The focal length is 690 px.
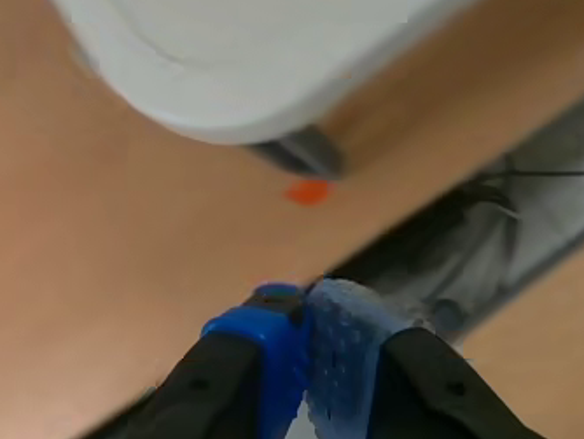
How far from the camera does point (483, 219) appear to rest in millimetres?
1127

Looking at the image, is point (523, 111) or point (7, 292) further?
point (7, 292)

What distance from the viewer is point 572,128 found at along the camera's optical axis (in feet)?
3.655

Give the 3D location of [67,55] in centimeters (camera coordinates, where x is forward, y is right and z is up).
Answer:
(52.9, -17.2, 12.5)

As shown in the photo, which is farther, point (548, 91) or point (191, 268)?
point (191, 268)

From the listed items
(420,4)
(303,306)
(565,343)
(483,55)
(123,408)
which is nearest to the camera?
(303,306)

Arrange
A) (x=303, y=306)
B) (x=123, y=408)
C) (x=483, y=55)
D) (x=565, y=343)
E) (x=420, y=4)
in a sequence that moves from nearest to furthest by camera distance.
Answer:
(x=303, y=306), (x=420, y=4), (x=565, y=343), (x=483, y=55), (x=123, y=408)

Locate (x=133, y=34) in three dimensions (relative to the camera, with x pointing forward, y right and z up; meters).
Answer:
(0.258, -0.059, 0.068)

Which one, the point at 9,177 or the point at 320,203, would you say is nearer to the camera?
the point at 320,203

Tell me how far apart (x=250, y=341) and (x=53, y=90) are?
1.563ft

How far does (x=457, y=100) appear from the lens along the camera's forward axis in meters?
0.458

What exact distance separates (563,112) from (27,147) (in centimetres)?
38.4

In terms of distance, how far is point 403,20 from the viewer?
237 millimetres

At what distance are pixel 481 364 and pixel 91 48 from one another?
295 mm

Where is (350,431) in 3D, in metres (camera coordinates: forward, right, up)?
(0.109, 0.009, -0.034)

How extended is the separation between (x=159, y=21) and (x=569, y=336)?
0.301 meters

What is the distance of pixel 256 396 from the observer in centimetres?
9.9

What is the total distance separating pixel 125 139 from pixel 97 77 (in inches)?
2.12

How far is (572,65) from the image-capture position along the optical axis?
0.442 metres

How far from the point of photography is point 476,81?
0.456 metres

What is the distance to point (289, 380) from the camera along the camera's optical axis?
11.5 centimetres

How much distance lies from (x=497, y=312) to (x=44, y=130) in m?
0.355

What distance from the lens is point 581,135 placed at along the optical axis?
1109 mm
